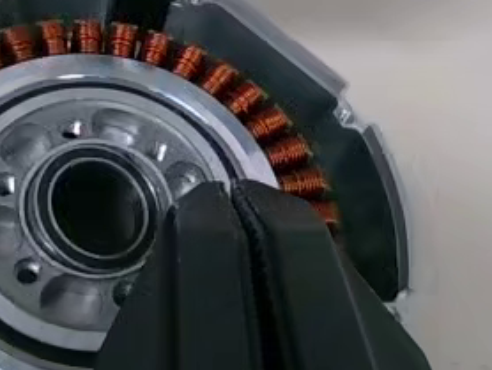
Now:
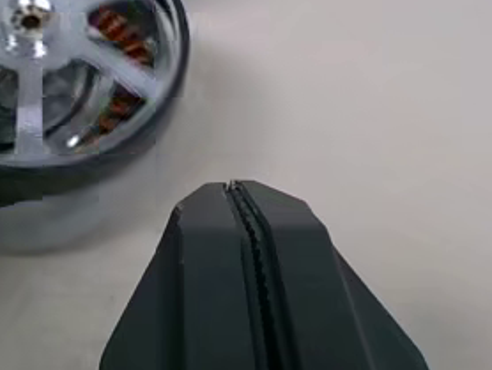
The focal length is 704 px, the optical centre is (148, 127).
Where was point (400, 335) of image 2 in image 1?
on the gripper
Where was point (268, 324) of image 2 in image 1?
on the gripper
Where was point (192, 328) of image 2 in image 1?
on the gripper
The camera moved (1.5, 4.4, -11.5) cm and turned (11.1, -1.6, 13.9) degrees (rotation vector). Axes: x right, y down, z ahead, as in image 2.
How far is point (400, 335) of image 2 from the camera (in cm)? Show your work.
Same point in image 1: it moves with the camera, so can't triangulate
Depth by eye ~ 6.7 cm
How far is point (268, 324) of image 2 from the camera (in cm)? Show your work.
Same point in image 1: it moves with the camera, so can't triangulate
Depth by eye ~ 6.7 cm
